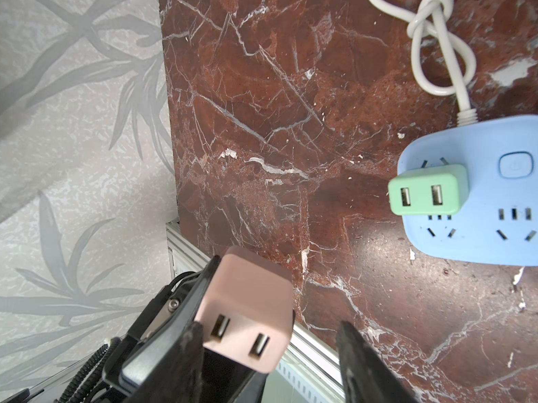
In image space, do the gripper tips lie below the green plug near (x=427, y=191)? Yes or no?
Yes.

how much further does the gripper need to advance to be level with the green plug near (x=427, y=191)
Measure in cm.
The green plug near (x=427, y=191): 7.5 cm.

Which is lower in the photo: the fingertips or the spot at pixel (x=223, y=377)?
The spot at pixel (x=223, y=377) is lower in the photo.

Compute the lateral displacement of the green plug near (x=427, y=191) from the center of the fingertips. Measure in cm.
Looks like 10.7 cm to the right.

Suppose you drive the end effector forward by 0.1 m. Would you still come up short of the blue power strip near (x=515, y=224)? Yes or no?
no

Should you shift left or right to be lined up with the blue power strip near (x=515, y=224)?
Confirmed: right.

